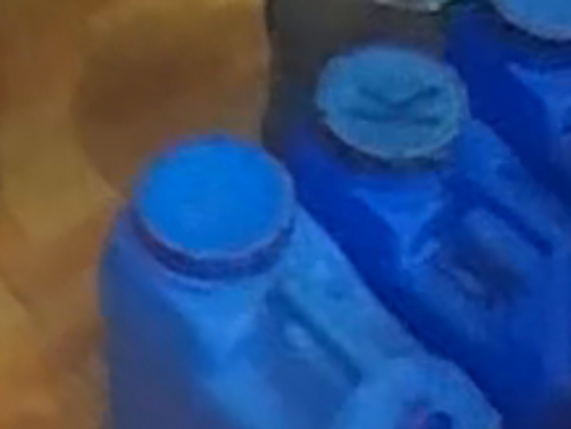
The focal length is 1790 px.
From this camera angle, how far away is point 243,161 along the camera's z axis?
1.364 m

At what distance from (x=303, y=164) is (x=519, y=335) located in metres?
0.218

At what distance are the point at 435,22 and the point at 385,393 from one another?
46.8cm

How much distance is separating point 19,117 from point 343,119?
1.662 ft

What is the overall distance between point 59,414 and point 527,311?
1.712ft

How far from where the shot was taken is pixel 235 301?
1309mm

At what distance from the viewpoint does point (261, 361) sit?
4.297 feet

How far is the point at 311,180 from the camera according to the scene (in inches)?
56.59

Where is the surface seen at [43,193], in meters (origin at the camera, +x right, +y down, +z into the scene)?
(-0.240, -0.020, 1.799)

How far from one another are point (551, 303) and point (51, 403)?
54.9cm

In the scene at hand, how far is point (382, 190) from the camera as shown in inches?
55.35

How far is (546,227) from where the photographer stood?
137.1 cm

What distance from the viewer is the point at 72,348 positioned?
179.9cm

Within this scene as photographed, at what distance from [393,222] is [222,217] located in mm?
152

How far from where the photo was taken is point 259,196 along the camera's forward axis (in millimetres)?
1342

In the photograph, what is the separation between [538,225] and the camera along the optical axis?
4.496ft

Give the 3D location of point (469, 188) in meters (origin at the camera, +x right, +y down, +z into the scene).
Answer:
(0.143, -0.020, 1.388)

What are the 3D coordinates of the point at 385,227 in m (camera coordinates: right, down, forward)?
(0.079, 0.010, 1.414)
